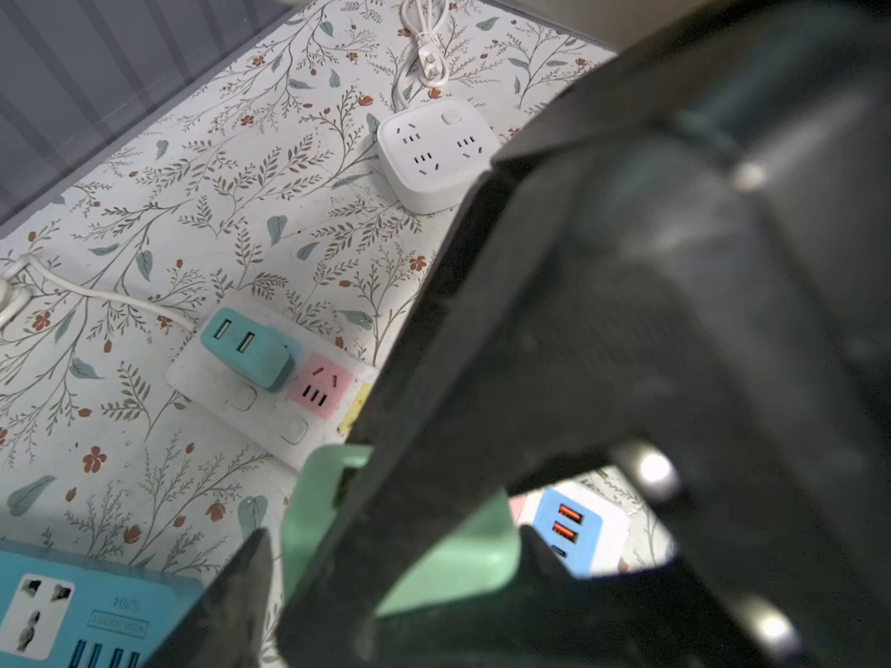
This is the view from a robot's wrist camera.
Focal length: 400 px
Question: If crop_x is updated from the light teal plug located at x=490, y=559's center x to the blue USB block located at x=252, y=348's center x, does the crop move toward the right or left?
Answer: Left.

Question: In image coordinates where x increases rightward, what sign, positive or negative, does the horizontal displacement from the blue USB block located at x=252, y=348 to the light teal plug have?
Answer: Positive.

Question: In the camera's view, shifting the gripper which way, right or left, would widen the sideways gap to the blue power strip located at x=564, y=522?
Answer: Left.

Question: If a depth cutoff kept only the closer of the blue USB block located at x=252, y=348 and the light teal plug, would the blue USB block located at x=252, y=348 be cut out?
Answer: Yes.

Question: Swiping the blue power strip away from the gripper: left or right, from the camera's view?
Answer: Right.

